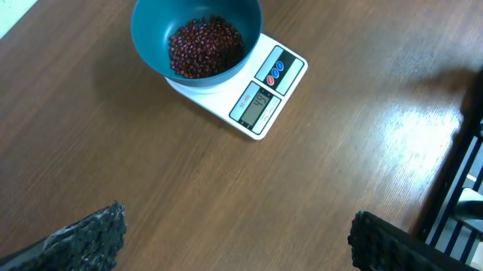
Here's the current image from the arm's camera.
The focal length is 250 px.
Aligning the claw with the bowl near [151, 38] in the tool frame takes 5.0in left and 1.8in up.
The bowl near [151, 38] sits 12.9in from the gripper's fingertips.
